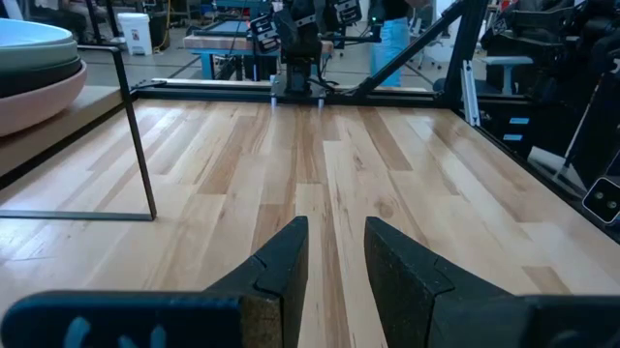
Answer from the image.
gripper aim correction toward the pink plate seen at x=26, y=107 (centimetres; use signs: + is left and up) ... 16.6, 3.3
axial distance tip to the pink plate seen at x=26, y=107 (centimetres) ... 7.5
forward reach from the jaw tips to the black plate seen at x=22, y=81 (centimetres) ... 7.5
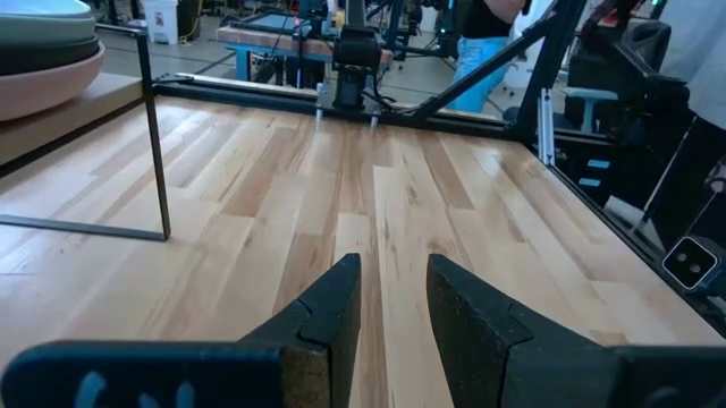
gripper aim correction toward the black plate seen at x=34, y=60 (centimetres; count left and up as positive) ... 16.2, 6.2
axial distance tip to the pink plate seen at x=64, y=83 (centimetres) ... 9.8
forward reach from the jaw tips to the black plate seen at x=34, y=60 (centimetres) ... 8.2
